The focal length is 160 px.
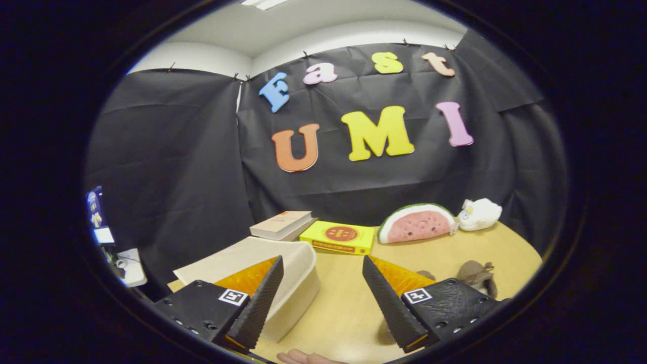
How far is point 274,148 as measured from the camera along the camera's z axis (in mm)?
1036

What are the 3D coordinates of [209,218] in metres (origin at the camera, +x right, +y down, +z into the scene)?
(-0.783, 0.251, 0.841)

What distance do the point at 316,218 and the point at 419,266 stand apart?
1.753 ft

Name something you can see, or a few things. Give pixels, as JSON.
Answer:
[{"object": "shoe", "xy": [478, 275]}, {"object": "box", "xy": [288, 273]}]

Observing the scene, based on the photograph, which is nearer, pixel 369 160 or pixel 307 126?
pixel 369 160

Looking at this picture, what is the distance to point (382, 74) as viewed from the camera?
75.2 centimetres

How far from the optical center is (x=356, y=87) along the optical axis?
0.822 meters

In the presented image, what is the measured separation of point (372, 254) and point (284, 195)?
71.6 cm

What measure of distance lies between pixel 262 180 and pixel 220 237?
1.833 ft

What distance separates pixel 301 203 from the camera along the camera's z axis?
0.994 meters

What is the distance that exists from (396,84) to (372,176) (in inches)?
26.78

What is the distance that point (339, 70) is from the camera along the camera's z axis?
83.3 centimetres

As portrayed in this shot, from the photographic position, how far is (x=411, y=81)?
699mm

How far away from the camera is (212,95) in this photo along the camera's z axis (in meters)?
0.805

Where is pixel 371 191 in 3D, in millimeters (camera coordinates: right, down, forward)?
(232, 42, 849)

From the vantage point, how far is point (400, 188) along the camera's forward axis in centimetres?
79.7

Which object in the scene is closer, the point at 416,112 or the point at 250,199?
the point at 416,112
